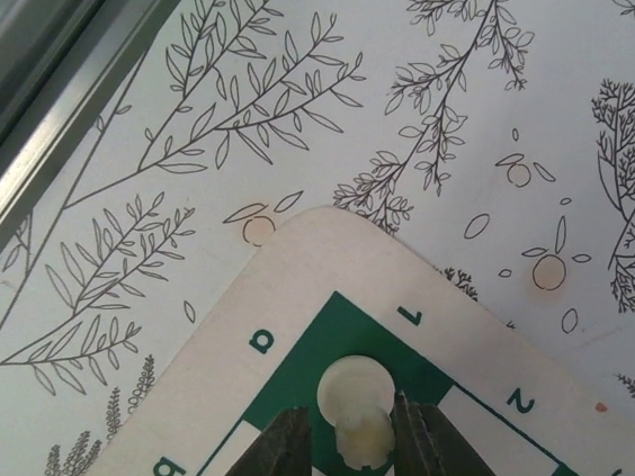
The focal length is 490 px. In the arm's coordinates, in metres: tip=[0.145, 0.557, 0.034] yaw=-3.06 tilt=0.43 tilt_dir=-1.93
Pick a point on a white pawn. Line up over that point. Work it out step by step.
White pawn: pixel (356, 386)
Spot straight below the gripper: (363, 433)
Offset right in the image ~ 0.001 m
Offset up in the image ~ 0.005 m
Image right, in the arm's axes = (cos(yaw), sin(yaw)) = (cos(-3.06), sin(-3.06)) = (-0.997, -0.082)
Image up, in the arm's axes = (-sin(yaw), cos(yaw)) = (0.082, -0.997)
Move = offset right * image right + offset up * image up = 0.001 * (-0.997, -0.082) + 0.005 * (0.082, -0.997) = (-0.001, -0.005) m
Target = tip + move = (0.145, 0.557) + (-0.001, -0.005) = (0.144, 0.552) m
Distance to move = sqrt((-0.001)**2 + (-0.005)**2) = 0.005 m
Lined up to begin with (within 0.02 m)? 0.005 < 0.02, so yes
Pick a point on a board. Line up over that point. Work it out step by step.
Board: pixel (332, 296)
Spot straight below the gripper: (363, 433)
Offset right in the image ~ -0.003 m
Offset up in the image ~ 0.024 m
Image right, in the arm's axes = (cos(yaw), sin(yaw)) = (cos(-3.06), sin(-3.06)) = (-0.997, -0.082)
Image up, in the arm's axes = (-sin(yaw), cos(yaw)) = (0.082, -0.997)
Move = offset right * image right + offset up * image up = -0.003 * (-0.997, -0.082) + 0.024 * (0.082, -0.997) = (0.005, -0.024) m
Target = tip + move = (0.145, 0.557) + (0.005, -0.024) = (0.150, 0.533) m
Distance to move = sqrt(0.005**2 + (-0.024)**2) = 0.025 m
Lined up to begin with (within 0.02 m)? 0.025 >= 0.02, so no
